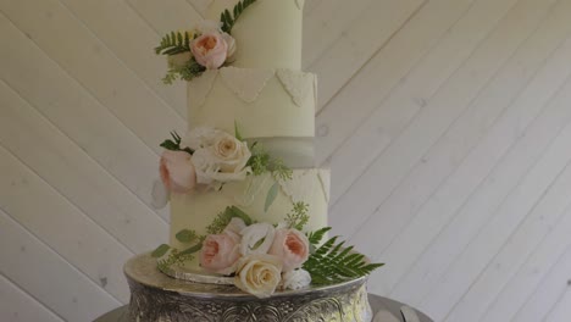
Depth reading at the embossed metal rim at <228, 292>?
4.0 feet

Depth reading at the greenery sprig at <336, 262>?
4.3 feet

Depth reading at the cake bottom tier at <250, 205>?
4.3 feet

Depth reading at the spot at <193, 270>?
4.3 feet

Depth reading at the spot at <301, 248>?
4.1 feet

